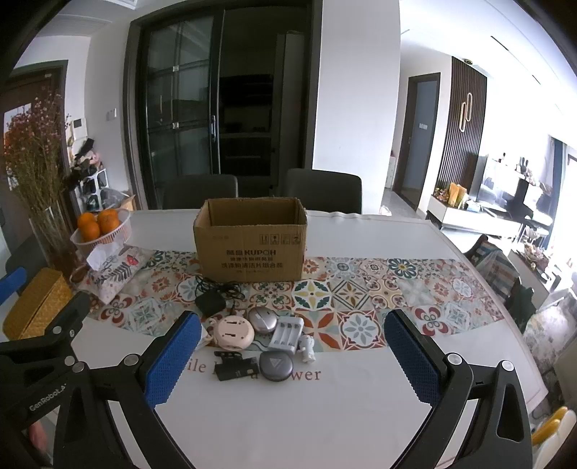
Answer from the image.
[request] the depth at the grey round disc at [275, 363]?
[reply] Around 318 mm.
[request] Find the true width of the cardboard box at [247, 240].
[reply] Around 224 mm.
